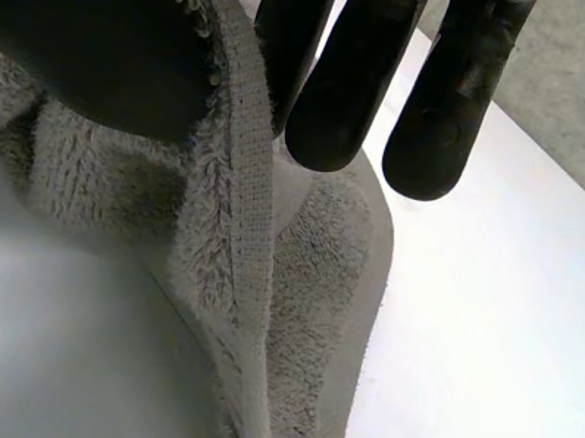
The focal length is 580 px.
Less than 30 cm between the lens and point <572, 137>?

no

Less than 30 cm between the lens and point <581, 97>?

no

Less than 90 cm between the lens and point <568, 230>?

yes

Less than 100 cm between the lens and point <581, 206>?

yes

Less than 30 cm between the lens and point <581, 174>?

no

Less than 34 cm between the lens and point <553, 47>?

no

